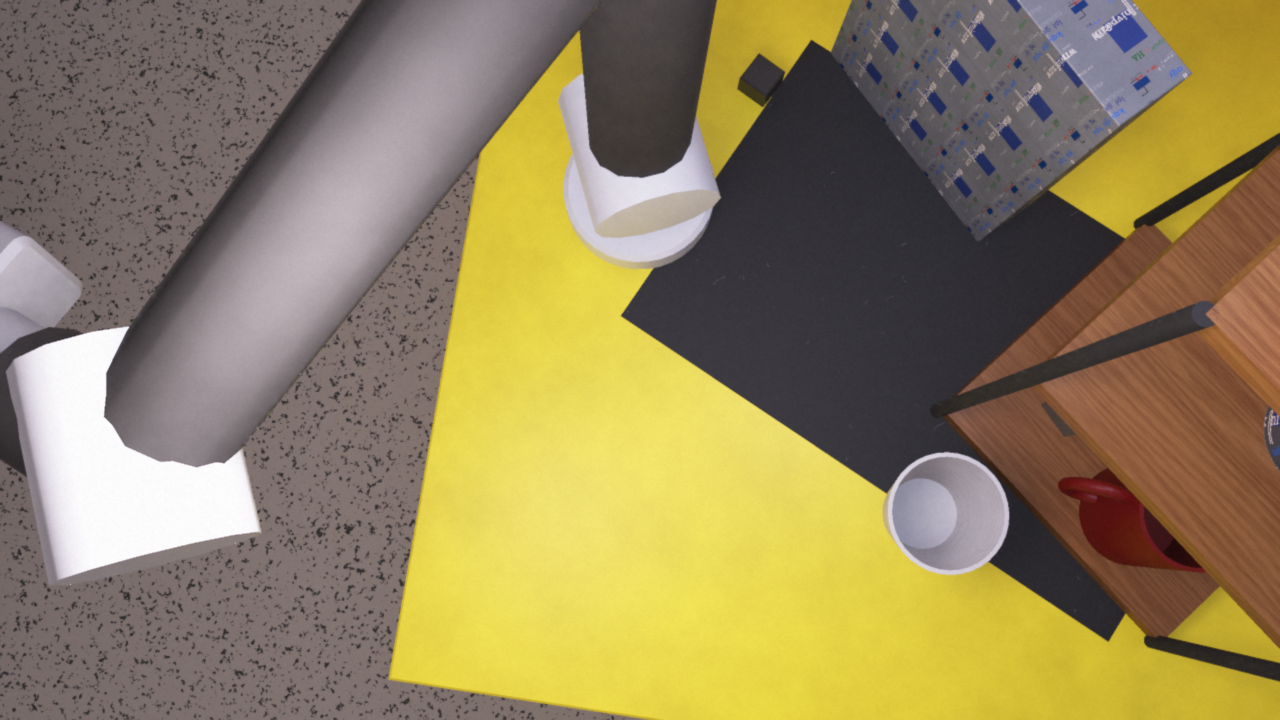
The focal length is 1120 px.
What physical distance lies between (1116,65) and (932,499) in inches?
14.60

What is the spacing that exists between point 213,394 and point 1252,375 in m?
0.442

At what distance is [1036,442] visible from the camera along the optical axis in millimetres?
882

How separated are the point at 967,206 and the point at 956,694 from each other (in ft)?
1.260

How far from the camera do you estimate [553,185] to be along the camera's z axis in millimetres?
930

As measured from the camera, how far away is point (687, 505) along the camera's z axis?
2.929 feet

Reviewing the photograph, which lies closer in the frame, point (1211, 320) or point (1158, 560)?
point (1211, 320)

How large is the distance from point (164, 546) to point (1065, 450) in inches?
26.39

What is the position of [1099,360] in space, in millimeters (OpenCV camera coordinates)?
(236, 0, 575)

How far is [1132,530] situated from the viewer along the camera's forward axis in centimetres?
78.2

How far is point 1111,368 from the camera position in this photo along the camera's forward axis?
679mm

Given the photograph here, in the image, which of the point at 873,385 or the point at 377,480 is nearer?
the point at 873,385

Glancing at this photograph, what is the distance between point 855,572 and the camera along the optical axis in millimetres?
885

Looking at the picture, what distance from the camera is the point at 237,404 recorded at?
0.485m

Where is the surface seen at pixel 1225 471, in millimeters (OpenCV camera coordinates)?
(350, 67, 670)

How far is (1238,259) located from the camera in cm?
68.8

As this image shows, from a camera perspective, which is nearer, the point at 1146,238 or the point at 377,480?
the point at 1146,238

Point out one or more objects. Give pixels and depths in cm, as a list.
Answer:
- block [760, 80]: 91.3 cm
